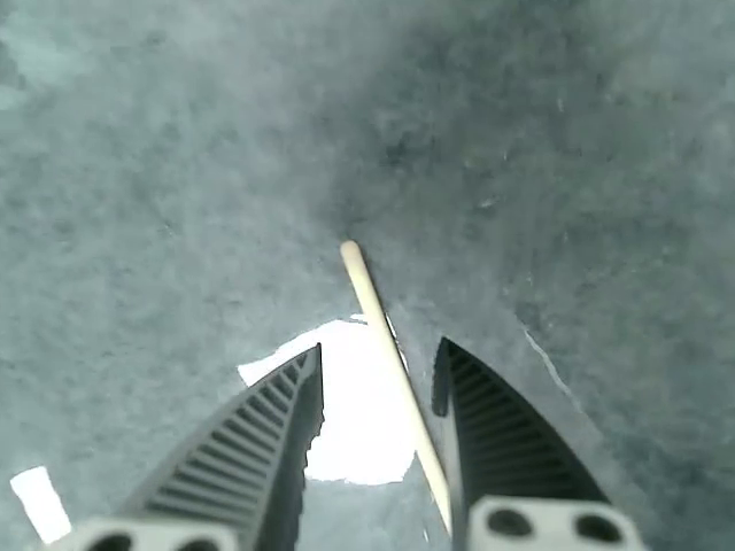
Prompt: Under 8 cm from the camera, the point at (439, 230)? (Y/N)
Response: N

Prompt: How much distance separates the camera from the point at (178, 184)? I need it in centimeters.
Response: around 16.2 cm

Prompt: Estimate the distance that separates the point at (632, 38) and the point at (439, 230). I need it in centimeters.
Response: around 7.5 cm

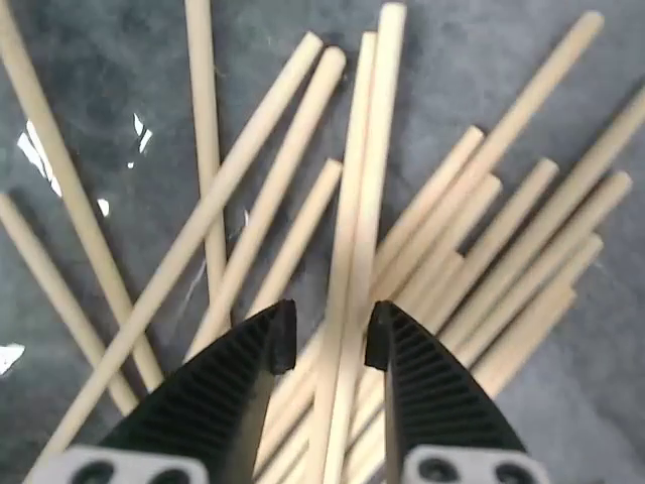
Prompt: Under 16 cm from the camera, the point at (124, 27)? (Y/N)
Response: Y

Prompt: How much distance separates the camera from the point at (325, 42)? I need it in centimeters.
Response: around 11.6 cm

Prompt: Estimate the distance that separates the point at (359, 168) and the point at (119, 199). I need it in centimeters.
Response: around 6.8 cm

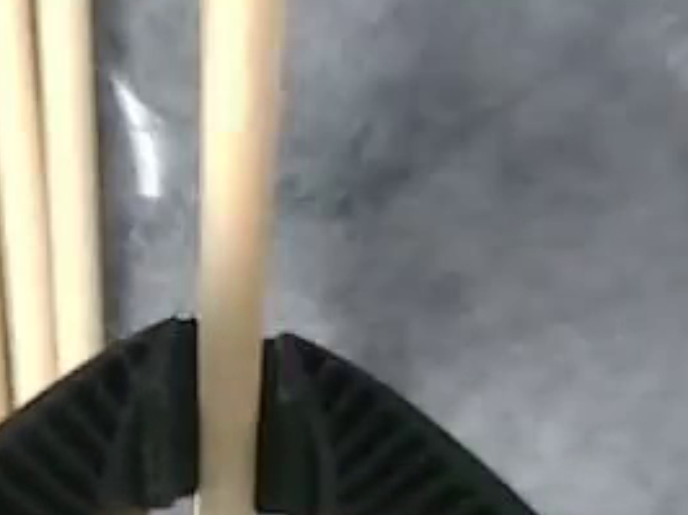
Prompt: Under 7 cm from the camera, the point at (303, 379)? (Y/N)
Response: N

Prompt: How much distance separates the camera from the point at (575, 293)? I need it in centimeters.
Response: around 15.3 cm

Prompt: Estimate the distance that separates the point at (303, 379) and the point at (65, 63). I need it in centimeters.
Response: around 4.5 cm

